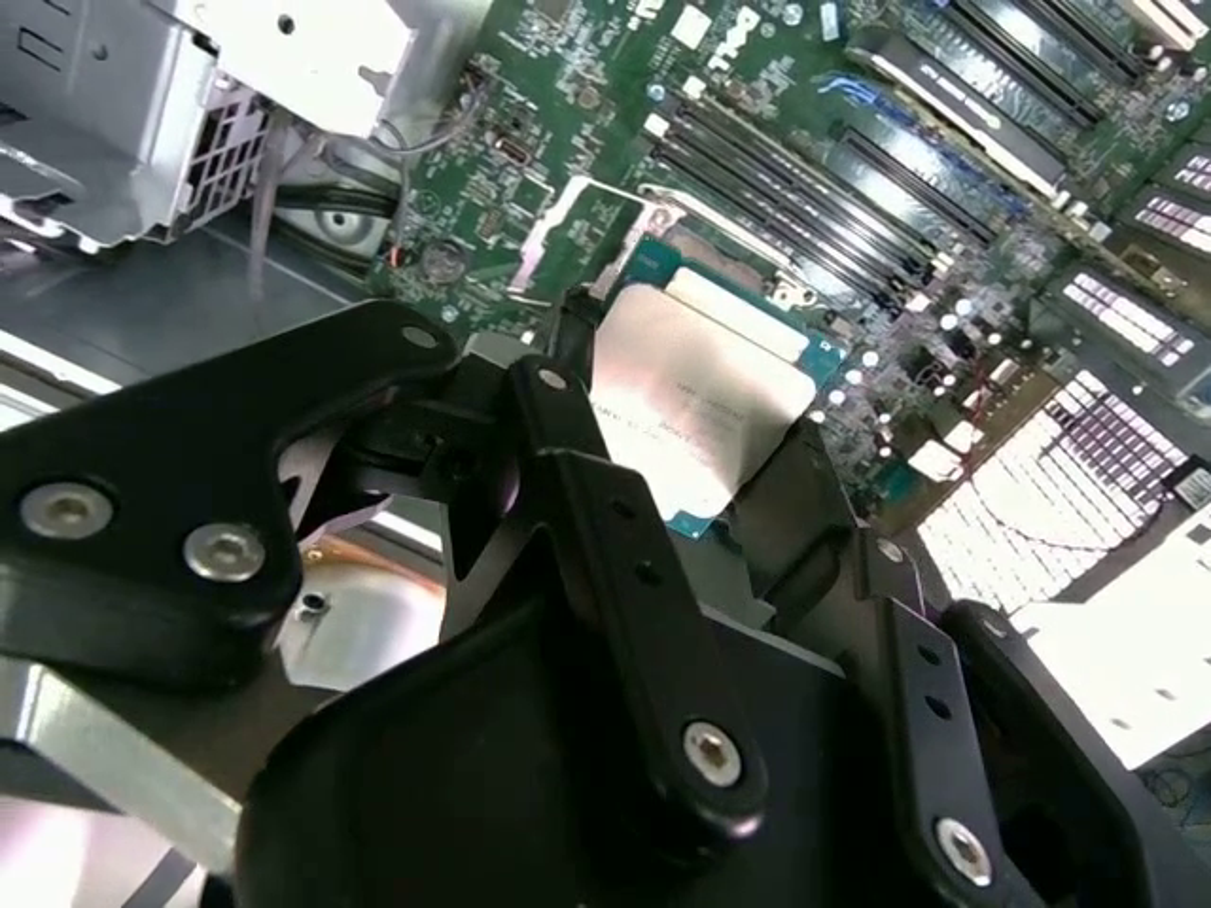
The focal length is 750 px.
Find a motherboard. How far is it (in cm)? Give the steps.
Location: (880, 171)
Opposite edges: (381, 256), (1117, 256)
Span in pixels = 1117 - 381 = 736 px
Actual span ≈ 31.3 cm
Distance from the camera = focal length × actual span / span in pixels = 750 × 31.3 / 736 = 31.9 cm
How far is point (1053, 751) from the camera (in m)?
0.095
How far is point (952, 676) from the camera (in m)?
0.094
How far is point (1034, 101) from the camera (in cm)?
31.7
